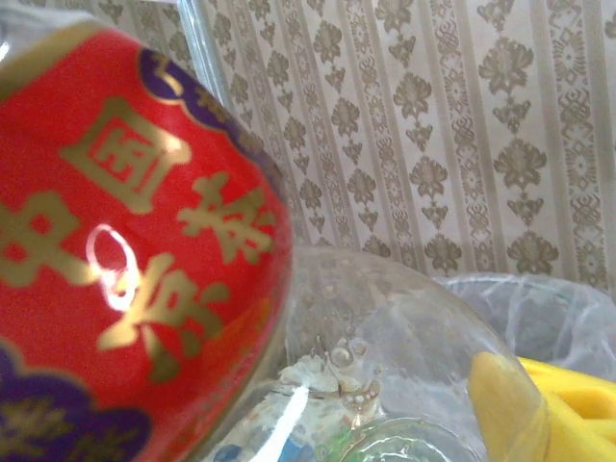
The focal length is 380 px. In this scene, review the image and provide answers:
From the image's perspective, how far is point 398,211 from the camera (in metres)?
0.689

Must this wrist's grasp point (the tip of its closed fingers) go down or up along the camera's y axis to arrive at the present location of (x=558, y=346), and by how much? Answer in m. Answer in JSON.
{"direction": "down", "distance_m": 0.108}

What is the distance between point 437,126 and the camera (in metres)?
0.589

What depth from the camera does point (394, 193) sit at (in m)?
0.684

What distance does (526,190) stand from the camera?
0.530 metres

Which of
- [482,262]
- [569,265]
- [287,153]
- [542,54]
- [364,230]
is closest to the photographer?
[542,54]

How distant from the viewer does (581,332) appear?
39.2cm

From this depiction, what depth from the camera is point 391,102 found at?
2.067ft

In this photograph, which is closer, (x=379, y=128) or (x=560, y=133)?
(x=560, y=133)

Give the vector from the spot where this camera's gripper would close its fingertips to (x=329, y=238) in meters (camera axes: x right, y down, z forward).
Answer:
(0.041, -0.019, 0.741)

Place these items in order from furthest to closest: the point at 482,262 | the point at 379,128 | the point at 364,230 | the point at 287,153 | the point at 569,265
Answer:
the point at 287,153 → the point at 364,230 → the point at 379,128 → the point at 482,262 → the point at 569,265

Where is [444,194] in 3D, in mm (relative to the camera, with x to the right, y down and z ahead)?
(220, -59, 618)

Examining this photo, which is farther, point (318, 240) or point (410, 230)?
point (318, 240)

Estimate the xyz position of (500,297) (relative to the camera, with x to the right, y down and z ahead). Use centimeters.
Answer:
(26.4, 9.3, 51.9)

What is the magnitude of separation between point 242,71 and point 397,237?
0.511m

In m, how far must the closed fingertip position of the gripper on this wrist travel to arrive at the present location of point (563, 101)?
0.530

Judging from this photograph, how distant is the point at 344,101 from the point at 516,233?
371 millimetres

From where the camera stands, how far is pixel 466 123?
558 millimetres

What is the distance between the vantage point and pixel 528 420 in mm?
60

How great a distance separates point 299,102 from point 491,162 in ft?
1.291

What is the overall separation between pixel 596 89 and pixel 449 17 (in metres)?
0.214

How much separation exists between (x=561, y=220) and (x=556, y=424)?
0.550m

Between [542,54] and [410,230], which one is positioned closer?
[542,54]

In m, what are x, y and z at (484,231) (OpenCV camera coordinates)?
(0.275, 0.001, 0.591)

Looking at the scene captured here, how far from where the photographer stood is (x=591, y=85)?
0.444 metres

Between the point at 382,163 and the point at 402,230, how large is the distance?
0.129 metres

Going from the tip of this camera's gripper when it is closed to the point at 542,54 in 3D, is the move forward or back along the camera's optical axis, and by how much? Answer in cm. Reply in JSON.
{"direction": "forward", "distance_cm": 37.4}
